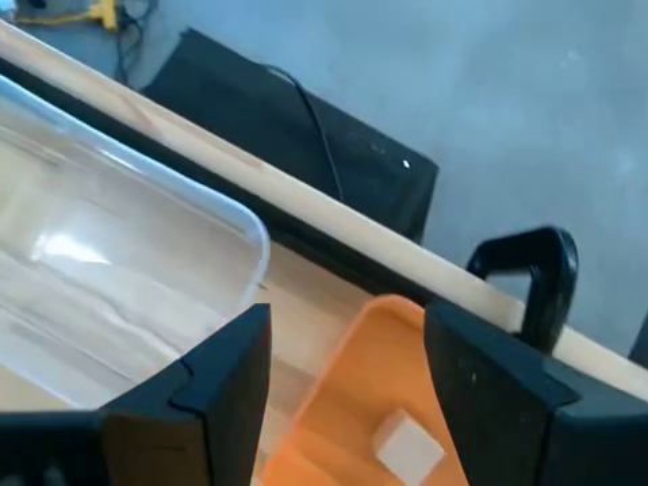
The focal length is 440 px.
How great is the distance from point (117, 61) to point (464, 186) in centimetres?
102.4

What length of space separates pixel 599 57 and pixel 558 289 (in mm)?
1341

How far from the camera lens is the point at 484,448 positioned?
3.05 inches

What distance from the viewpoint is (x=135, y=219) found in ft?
0.986

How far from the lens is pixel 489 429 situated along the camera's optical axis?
0.250 ft

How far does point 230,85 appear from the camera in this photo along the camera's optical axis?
67.7 centimetres

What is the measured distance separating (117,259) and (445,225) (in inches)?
39.97

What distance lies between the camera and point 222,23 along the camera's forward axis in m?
1.245

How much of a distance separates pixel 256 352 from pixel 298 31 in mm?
1323

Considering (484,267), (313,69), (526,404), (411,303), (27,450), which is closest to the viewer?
(27,450)

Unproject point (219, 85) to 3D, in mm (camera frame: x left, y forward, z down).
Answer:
(162, 676, -243)

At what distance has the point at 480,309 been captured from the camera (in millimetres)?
300

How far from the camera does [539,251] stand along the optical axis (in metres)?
0.290

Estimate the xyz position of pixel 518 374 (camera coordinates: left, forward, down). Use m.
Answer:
(-0.030, 0.069, 0.020)

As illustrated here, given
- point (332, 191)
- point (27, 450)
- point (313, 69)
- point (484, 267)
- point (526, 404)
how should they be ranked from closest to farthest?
point (27, 450) < point (526, 404) < point (484, 267) < point (332, 191) < point (313, 69)

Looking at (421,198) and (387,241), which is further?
(421,198)

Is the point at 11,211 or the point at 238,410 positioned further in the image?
the point at 11,211

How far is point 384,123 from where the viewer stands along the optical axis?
122.5cm

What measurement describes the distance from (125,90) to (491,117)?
1148 mm

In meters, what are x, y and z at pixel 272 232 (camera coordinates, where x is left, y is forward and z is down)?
(0.035, 0.296, -0.007)

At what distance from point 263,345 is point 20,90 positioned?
1.037ft

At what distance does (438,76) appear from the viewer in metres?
1.251

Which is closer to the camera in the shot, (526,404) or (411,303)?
(526,404)
